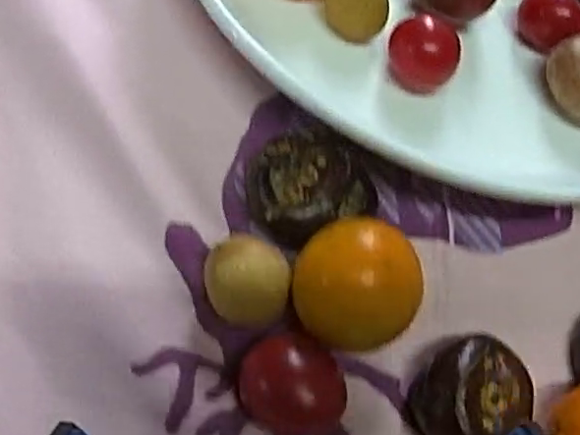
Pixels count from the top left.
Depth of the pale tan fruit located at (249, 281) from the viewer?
~6.9 inches
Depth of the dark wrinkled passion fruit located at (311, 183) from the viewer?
~7.6 inches
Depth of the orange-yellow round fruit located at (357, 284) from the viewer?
~6.6 inches
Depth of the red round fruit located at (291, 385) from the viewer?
~6.6 inches
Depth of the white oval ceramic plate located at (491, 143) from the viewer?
~9.1 inches
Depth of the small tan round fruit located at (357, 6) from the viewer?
~8.6 inches
